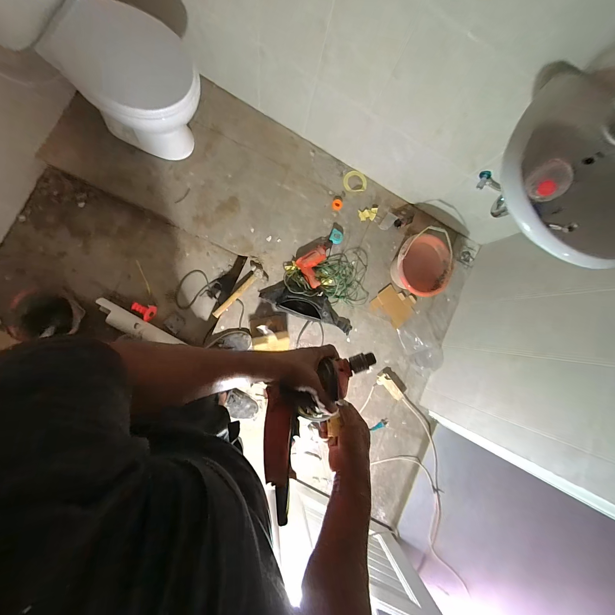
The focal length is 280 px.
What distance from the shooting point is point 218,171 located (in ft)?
4.427

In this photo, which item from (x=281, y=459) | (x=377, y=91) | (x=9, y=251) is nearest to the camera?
(x=281, y=459)

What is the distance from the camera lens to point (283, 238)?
140.0 centimetres

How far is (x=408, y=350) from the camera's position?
59.52 inches

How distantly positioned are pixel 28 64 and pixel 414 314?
78.17 inches

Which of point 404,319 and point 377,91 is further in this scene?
point 404,319

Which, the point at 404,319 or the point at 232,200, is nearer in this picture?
the point at 232,200

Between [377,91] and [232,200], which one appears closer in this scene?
[377,91]

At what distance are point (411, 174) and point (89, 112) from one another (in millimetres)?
1453

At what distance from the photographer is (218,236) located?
1342 millimetres

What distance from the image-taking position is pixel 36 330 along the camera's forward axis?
1.134 metres

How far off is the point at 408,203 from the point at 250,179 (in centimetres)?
84.0

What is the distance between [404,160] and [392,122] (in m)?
0.169

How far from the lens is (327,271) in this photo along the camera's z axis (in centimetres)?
143.5

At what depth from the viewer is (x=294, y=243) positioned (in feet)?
4.617

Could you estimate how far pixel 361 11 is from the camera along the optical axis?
2.739 feet

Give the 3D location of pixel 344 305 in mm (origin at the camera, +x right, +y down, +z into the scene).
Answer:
(193, -8, 1443)

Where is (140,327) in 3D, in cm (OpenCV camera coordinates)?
(-76.2, 9.2, 126.7)

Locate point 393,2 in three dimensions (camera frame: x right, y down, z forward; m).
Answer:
(0.243, -0.861, 0.786)

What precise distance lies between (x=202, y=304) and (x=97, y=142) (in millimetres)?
847

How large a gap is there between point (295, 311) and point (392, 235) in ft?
2.219

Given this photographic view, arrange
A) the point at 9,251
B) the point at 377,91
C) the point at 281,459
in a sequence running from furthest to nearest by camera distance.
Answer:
the point at 9,251 → the point at 377,91 → the point at 281,459

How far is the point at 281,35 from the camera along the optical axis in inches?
40.29
